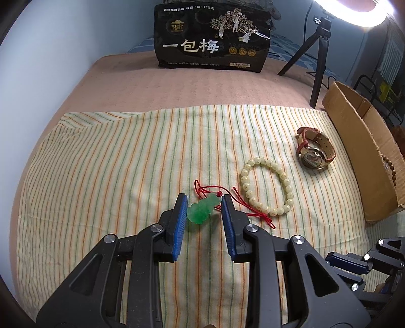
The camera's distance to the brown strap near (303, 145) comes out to 153 millimeters.
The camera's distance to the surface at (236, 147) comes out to 165 millimeters.
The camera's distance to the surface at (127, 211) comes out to 120 millimeters.
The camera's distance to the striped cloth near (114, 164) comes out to 145 millimeters.
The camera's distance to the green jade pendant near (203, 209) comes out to 116 millimeters.
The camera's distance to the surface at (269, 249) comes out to 59 millimeters.
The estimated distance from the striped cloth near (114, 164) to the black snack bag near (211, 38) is 278 millimeters.
